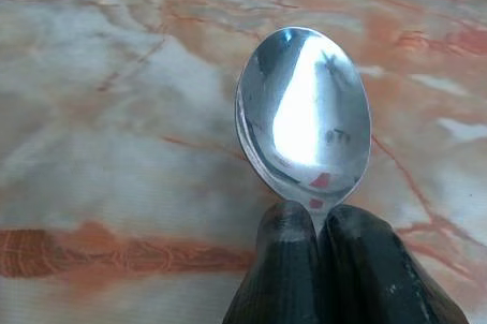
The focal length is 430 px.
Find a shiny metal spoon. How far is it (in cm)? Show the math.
Position in the image: (304, 115)
Edge pixels: (257, 173), (353, 64)
Apparent span = sqrt((353 - 257)^2 + (173 - 64)^2) = 145 px
Real span: about 4.7 cm
Distance = focal length * real span / apparent span = 430 * 4.7 / 145 = 13.9 cm
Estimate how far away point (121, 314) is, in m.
0.102
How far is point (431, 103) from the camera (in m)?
0.153
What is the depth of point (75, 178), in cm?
12.8
